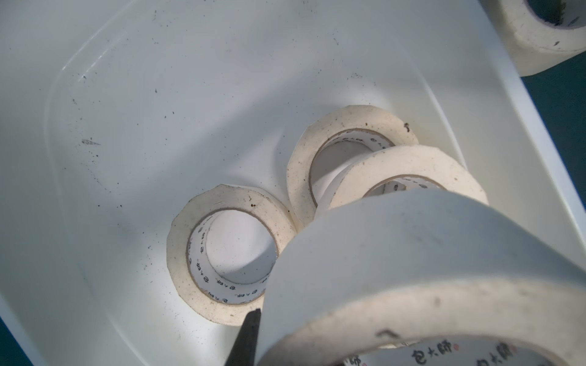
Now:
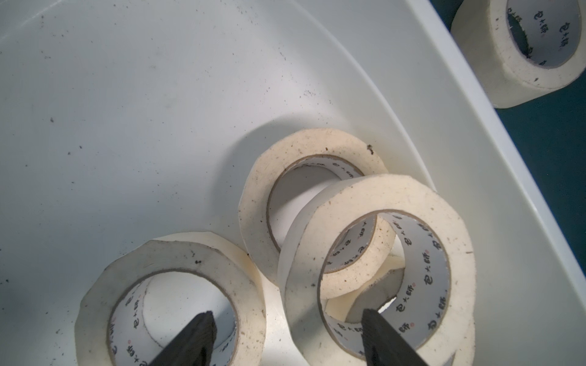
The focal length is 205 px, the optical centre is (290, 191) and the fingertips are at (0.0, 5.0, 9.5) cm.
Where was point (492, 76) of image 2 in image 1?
[508, 46]
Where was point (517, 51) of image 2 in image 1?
[533, 16]
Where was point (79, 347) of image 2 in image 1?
[168, 253]
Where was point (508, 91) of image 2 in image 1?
[526, 59]
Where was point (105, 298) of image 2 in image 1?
[187, 222]
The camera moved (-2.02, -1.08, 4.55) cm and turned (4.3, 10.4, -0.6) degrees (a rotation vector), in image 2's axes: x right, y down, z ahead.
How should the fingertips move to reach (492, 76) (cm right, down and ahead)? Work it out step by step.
Match in image 1: (508, 46)
Lens distortion: small
Corrected for the turn = (508, 46) rotated by (-4.3, -10.4, 0.6) degrees = (435, 88)
Disparity in x = 435 - 492 = -57 px
Pixels from centre = 435 - 290 = 145 px
Depth = (focal length * move right - pixels from centre * move ahead) / disparity = (205 * (-2.02) - 145 * 4.55) / (-57) = (-414.1 - 659.75) / (-57) = -1073.85 / (-57) = 18.8 cm
Right of the camera ≈ 18.5 cm
Down from the camera ≈ -9.9 cm
Offset = (right, down, depth) - fingertips = (18.5, -9.9, 18.8) - (0.0, 5.0, 9.5) = (18.5, -14.9, 9.3) cm
Between the fingers? no
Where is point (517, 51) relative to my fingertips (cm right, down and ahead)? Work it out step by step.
Match in image 1: (533, 16)
Lens distortion: small
Corrected for the turn = (533, 16) rotated by (-4.3, -10.4, 0.6) degrees = (451, 68)
Disparity in x = 451 - 517 = -66 px
Pixels from centre = 451 - 290 = 161 px
Depth = (focal length * move right - pixels from centre * move ahead) / disparity = (205 * (-2.02) - 161 * 4.55) / (-66) = (-414.1 - 732.55) / (-66) = -1146.65 / (-66) = 17.4 cm
Right of the camera ≈ 19.3 cm
Down from the camera ≈ -11.2 cm
Offset = (right, down, depth) - fingertips = (19.3, -11.2, 17.4) - (0.0, 5.0, 9.5) = (19.3, -16.2, 7.9) cm
Between the fingers? no
